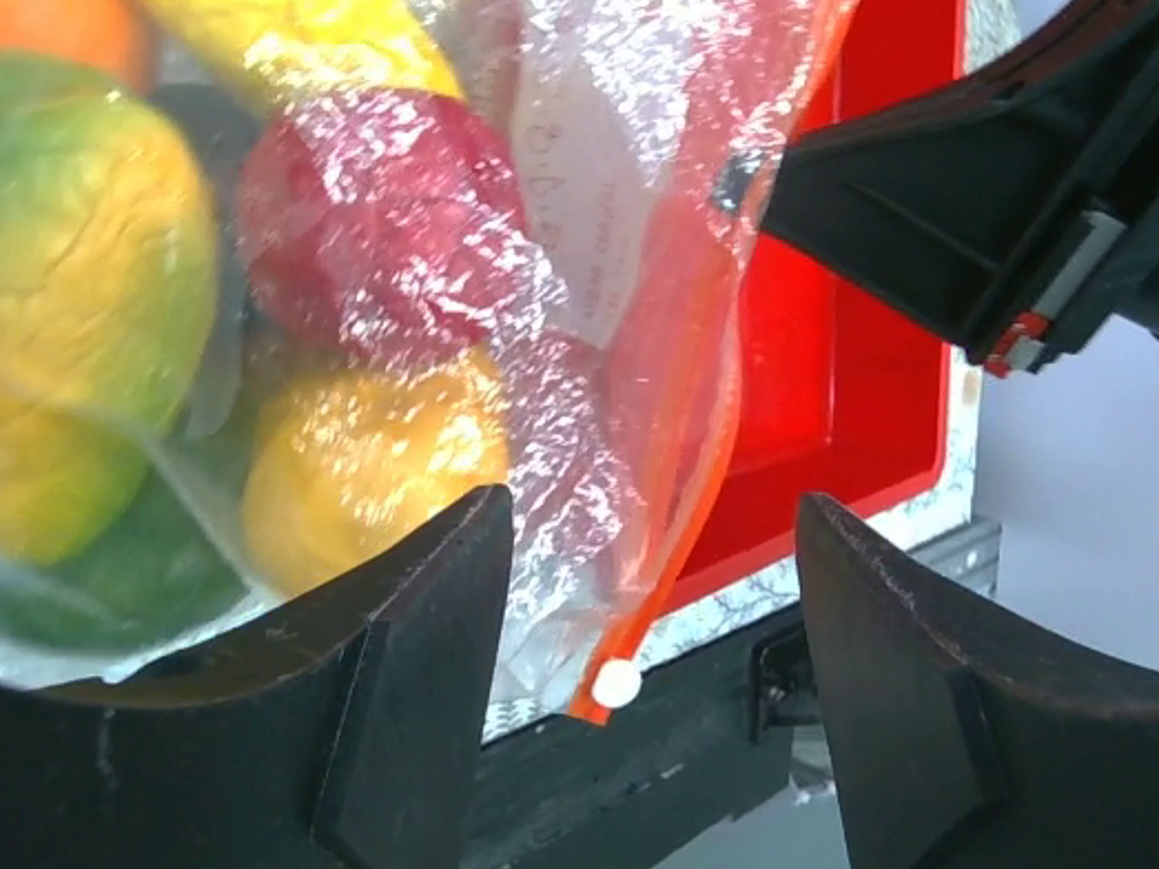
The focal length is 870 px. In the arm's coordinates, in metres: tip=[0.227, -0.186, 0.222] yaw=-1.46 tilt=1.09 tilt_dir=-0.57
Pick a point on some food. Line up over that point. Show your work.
Food: pixel (368, 453)
Spot straight below the gripper: (403, 461)
Error right in the picture ≈ -0.006 m
Error up in the picture ≈ 0.002 m
Picture right, in the arm's axes = (cos(yaw), sin(yaw)) = (cos(-1.46), sin(-1.46)) = (0.111, -0.994)
Picture up, in the arm's axes = (-sin(yaw), cos(yaw)) = (0.994, 0.111)
Move = error right * picture right + error up * picture up = -0.006 * (0.111, -0.994) + 0.002 * (0.994, 0.111) = (0.001, 0.006) m
Goal = tip + move = (0.227, -0.186) + (0.001, 0.006) = (0.228, -0.180) m
Distance to move = sqrt(0.001^2 + 0.006^2) = 0.006 m
Lined up already (within 0.02 m)? 0.006 < 0.02, so yes
